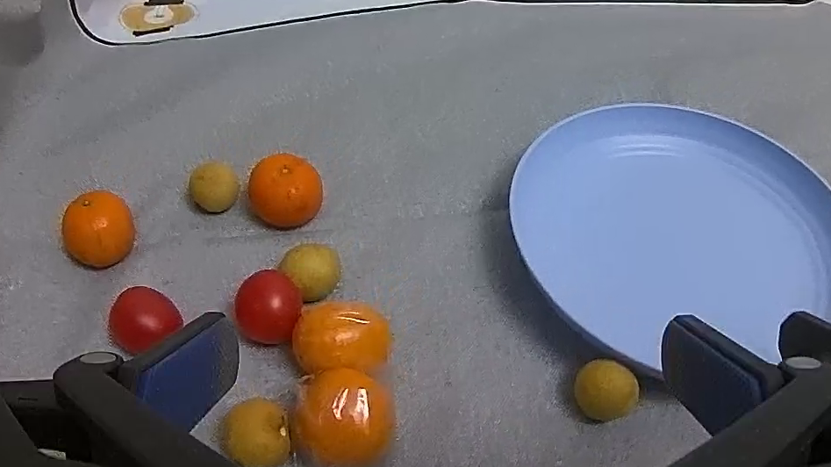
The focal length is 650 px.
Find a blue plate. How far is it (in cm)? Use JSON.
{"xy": [646, 214], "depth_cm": 34.6}
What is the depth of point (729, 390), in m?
0.10
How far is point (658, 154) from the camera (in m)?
0.38
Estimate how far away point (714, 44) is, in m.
0.49
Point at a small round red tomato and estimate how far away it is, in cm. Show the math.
Position in the image: (265, 302)
Opposite edges: (268, 269), (268, 343)
Size in pixels = 343 − 269 = 74 px
True size ≈ 3.2 cm
Distance = focal length × true size ÷ size in pixels = 650 × 3.2 ÷ 74 = 28.1 cm
